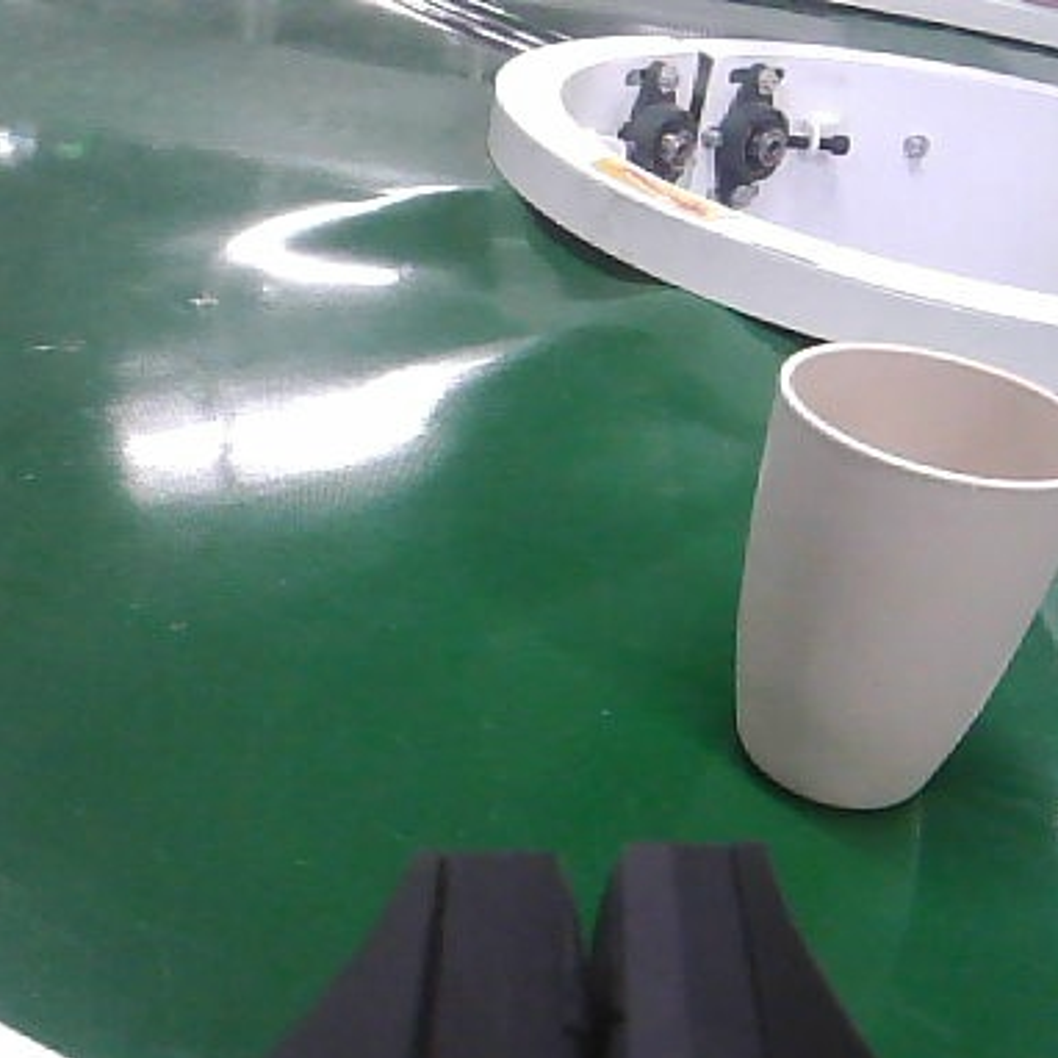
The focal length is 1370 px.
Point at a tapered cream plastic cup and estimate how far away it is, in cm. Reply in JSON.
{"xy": [923, 569], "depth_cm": 29.8}
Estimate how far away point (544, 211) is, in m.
0.72
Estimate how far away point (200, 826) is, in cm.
31.3
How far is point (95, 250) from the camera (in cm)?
60.2
